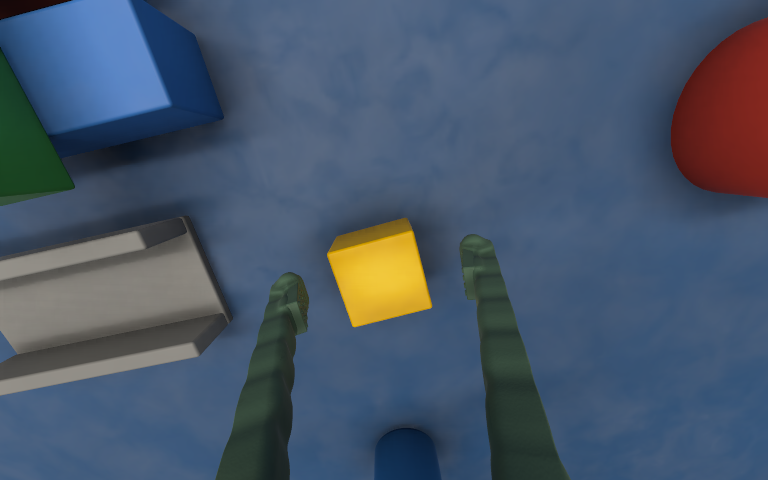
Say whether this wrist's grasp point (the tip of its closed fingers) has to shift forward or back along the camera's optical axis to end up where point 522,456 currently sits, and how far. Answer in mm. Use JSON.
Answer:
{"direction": "back", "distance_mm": 121}

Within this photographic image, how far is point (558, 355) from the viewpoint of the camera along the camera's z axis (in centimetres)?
24.2

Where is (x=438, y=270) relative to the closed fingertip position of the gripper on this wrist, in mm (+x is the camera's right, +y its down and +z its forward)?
(44, 5, 44)

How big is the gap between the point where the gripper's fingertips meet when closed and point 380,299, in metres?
0.020

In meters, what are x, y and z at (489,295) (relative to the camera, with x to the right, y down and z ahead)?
(0.041, 0.022, 0.107)

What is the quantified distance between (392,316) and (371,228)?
0.063 metres

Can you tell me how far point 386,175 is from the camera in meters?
0.195

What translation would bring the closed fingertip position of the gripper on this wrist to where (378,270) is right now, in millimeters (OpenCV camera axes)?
(-2, 0, 0)

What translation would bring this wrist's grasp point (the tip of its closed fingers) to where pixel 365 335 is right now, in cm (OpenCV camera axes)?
(-1.5, 6.2, 6.1)

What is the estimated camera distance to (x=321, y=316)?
0.227 meters

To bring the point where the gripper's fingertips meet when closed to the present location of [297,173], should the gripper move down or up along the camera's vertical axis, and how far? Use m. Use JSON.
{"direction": "up", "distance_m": 0.067}

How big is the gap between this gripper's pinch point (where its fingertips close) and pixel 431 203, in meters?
0.065

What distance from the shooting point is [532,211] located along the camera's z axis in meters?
0.204

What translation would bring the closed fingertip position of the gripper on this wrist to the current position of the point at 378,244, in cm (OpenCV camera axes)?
(-0.2, -1.7, -0.5)

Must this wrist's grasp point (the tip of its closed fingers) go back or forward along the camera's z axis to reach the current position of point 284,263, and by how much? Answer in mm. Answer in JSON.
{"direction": "forward", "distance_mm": 41}

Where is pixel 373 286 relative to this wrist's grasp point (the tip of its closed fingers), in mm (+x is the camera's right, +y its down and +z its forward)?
(-6, 10, 3)

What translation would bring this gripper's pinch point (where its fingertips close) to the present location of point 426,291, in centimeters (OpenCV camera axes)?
(2.9, 1.4, 0.5)

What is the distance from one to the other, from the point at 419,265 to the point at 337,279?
53 millimetres

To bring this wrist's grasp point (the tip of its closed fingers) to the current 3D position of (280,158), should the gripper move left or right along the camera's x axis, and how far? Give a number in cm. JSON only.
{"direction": "left", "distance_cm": 7.1}

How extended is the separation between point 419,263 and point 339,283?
52mm
